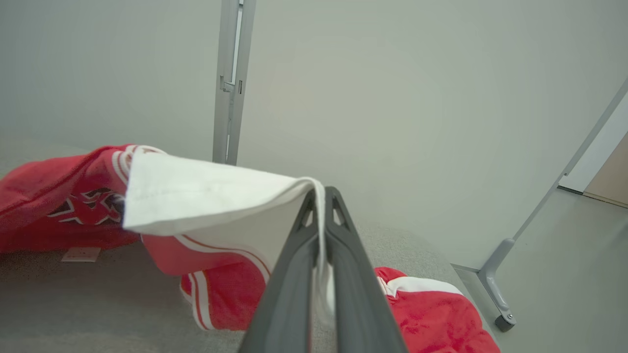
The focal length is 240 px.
Q1. How far back from the lens is pixel (156, 76), in inches? Round it. Format: JSON
A1. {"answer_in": 25}

Q2. Locate a wall and estimate the distance from the camera (inches). Format: JSON
A2. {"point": [417, 97], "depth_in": 25}

